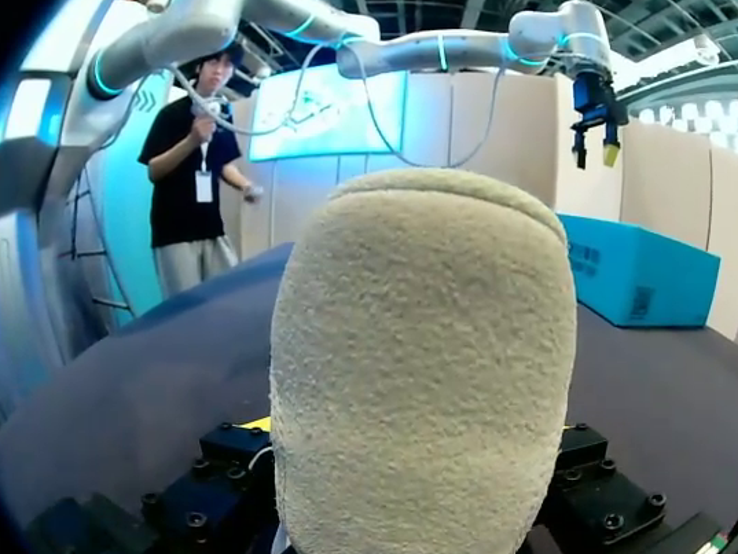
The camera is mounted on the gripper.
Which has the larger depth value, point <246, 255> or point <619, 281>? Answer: Point <246, 255>.
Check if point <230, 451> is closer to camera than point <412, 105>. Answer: Yes.
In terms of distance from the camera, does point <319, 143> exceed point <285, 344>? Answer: Yes.
